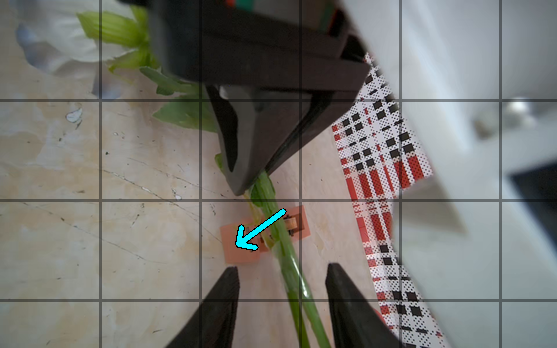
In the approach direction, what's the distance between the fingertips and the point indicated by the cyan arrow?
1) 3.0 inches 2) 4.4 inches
2)

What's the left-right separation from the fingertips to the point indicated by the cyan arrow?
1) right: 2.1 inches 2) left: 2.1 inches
2)

